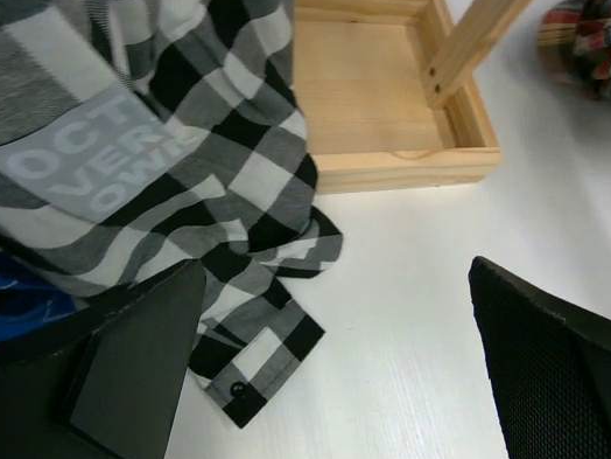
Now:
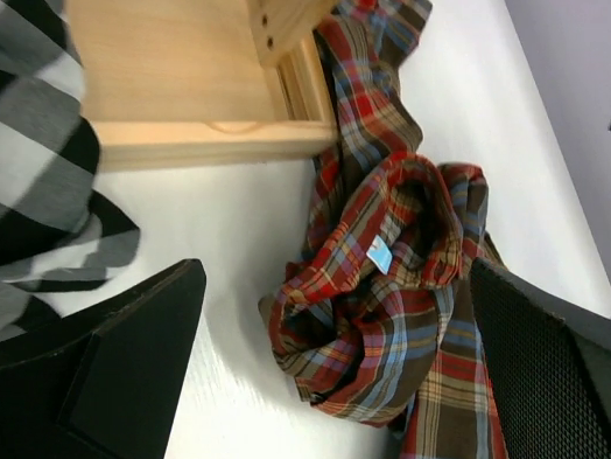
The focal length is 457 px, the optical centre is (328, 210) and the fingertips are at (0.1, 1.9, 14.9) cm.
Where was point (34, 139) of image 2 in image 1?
[280, 166]
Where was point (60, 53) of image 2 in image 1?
[292, 110]
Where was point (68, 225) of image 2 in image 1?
[298, 227]
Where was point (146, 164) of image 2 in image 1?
[346, 187]
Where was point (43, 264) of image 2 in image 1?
[283, 253]
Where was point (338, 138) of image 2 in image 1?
[501, 161]
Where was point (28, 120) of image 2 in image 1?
[277, 154]
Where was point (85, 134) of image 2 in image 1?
[309, 163]
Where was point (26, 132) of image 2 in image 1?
[275, 161]
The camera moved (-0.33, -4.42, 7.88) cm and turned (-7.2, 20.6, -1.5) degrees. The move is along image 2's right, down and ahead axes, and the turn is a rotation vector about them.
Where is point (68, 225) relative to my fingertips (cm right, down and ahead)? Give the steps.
Same point in image 1: (298, 227)
Lens distortion: small
With the camera's turn undone = (298, 227) rotated by (7.2, -20.6, 1.5) degrees = (121, 164)
Parallax in y = 164 - 225 = -61 px
Pixels from centre = 164 - 210 = -46 px
Depth = (focal length × move down - pixels from centre × move ahead) / parallax = (457 × (-4.42) - (-46) × 7.88) / (-61) = (-2019.94 - (-362.48)) / (-61) = -1657.46 / (-61) = 27.2 cm
Right of the camera ≈ -15.7 cm
Down from the camera ≈ 0.9 cm
From the fingertips = (right, down, depth) - fingertips = (-15.7, 0.9, 27.2) - (0.1, 1.9, 14.9) = (-15.8, -1.0, 12.3) cm
Between the fingers? no
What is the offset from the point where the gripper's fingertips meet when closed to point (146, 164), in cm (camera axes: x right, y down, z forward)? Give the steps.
Same point in image 1: (346, 187)
Lens distortion: small
With the camera's turn undone = (346, 187) rotated by (7.2, -20.6, 1.5) degrees = (177, 124)
Parallax in y = 124 - 164 = -40 px
Pixels from centre = 124 - 210 = -86 px
Depth = (focal length × move down - pixels from centre × move ahead) / parallax = (457 × (-4.42) - (-86) × 7.88) / (-40) = (-2019.94 - (-677.68)) / (-40) = -1342.26 / (-40) = 33.6 cm
Right of the camera ≈ -13.5 cm
Down from the camera ≈ -3.5 cm
From the fingertips = (right, down, depth) - fingertips = (-13.5, -3.5, 33.6) - (0.1, 1.9, 14.9) = (-13.6, -5.4, 18.7) cm
Between the fingers? no
